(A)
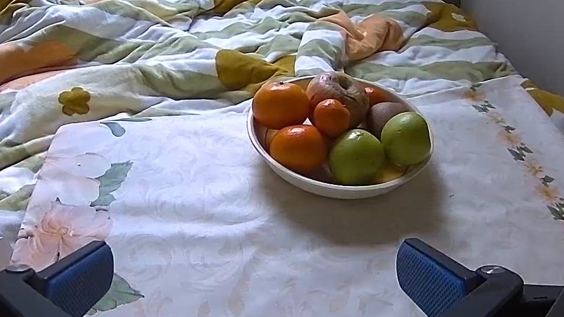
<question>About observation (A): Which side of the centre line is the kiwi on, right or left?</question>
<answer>right</answer>
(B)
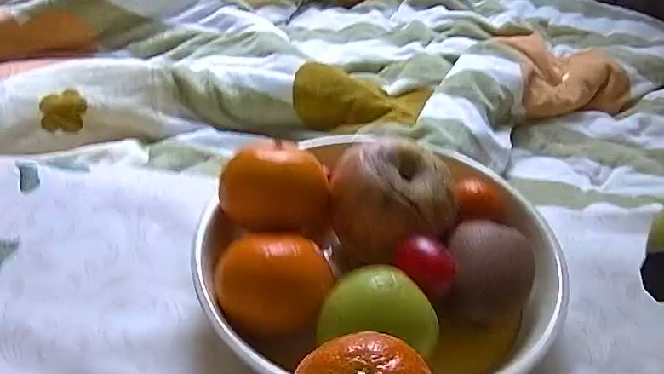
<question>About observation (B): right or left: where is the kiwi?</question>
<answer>right</answer>
